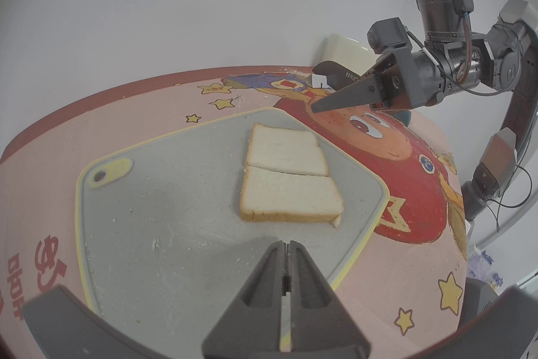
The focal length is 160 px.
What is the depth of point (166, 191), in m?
0.112
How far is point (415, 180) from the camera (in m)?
0.189
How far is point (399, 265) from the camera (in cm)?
10.1
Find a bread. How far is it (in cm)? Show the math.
Location: (292, 151)
Edge pixels: (249, 144), (324, 156)
Span in the image = √((324 − 249)² + (156 − 144)²) = 76 px
Physical span ≈ 7.4 cm
Distance = focal length × physical span ÷ span in the image = 160 × 7.4 ÷ 76 = 15.6 cm
